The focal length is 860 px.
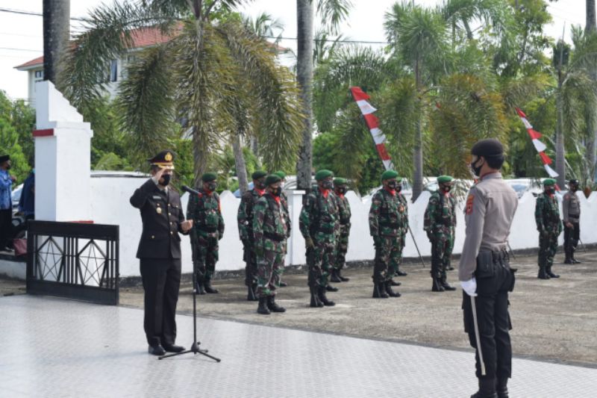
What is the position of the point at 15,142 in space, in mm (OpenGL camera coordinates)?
(-12624, 2528, -38375)

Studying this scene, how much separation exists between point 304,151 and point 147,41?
3922mm

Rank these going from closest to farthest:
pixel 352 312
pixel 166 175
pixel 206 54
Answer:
pixel 166 175, pixel 352 312, pixel 206 54

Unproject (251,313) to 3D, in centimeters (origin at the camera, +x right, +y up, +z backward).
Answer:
(-62, -153, -1144)

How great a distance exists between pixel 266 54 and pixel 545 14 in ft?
82.1

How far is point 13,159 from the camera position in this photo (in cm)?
3681

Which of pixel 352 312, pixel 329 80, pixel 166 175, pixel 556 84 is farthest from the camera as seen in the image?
pixel 556 84

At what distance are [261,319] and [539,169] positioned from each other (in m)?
22.1

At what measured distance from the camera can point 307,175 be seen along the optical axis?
18172 mm

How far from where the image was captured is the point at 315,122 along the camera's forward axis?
24516mm

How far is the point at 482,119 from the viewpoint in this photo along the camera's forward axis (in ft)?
65.3

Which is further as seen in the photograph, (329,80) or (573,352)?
(329,80)

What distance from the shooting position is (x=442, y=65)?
68.9 ft

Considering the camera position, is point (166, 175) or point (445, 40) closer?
point (166, 175)

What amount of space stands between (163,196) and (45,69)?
7571 mm

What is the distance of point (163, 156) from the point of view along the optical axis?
8.38 meters

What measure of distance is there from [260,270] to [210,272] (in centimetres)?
250

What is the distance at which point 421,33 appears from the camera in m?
20.1

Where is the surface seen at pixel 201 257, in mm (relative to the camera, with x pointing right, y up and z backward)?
(-1521, -916, -13547)

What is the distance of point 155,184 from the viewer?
335 inches

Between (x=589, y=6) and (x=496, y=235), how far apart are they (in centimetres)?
2821

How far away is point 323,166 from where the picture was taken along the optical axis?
37500 mm

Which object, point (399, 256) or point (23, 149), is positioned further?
point (23, 149)
